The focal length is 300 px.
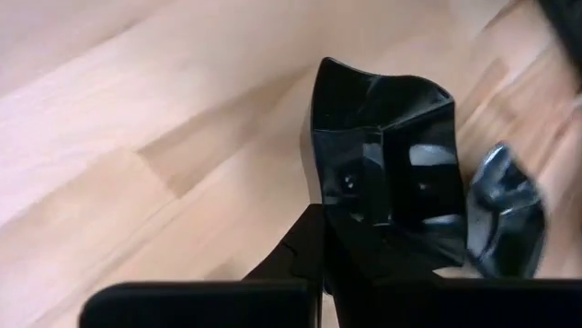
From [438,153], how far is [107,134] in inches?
6.36

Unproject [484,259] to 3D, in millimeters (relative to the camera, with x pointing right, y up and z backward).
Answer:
(129, -64, -194)

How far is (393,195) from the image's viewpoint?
0.150 metres

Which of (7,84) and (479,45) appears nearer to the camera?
(7,84)

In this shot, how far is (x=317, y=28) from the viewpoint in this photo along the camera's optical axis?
190 millimetres

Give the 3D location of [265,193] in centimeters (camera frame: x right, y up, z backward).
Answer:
(-1.4, -1.7, -16.7)

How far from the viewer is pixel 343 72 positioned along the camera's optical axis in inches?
5.93

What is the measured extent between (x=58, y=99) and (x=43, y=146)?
22mm

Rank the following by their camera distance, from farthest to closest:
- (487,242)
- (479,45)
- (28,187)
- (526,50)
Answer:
(526,50), (479,45), (487,242), (28,187)

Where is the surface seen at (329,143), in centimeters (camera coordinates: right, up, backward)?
(1.9, 1.0, -14.8)

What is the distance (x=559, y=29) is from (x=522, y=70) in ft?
0.228

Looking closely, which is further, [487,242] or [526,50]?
[526,50]

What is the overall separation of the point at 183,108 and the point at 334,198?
9.1 cm

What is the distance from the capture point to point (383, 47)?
0.682ft

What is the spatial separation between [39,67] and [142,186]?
0.070 metres

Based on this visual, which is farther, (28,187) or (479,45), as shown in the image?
(479,45)

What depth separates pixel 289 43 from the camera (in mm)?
182

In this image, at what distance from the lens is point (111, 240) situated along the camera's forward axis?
13.9 centimetres

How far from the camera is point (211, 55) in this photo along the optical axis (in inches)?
6.48

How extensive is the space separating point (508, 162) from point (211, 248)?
0.208m

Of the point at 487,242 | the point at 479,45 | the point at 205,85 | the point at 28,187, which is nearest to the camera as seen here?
the point at 28,187

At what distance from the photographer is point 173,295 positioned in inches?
1.36

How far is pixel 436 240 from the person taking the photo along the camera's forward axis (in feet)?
0.466
